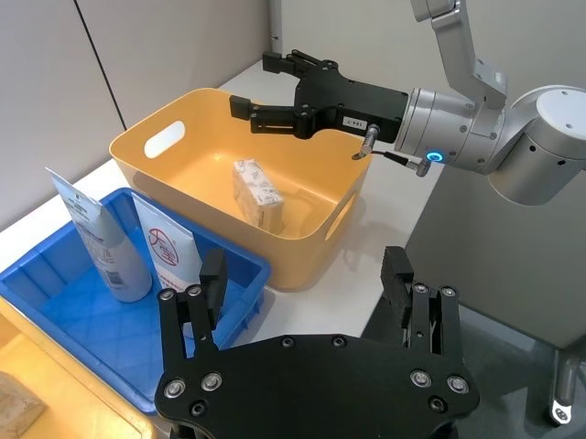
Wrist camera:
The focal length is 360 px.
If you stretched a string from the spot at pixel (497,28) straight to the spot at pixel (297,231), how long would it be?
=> 0.568 m
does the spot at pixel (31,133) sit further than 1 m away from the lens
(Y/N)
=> N
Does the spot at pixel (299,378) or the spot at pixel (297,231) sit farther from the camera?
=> the spot at pixel (297,231)
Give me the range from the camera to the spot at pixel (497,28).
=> 0.686 m
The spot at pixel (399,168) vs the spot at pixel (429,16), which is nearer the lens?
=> the spot at pixel (429,16)
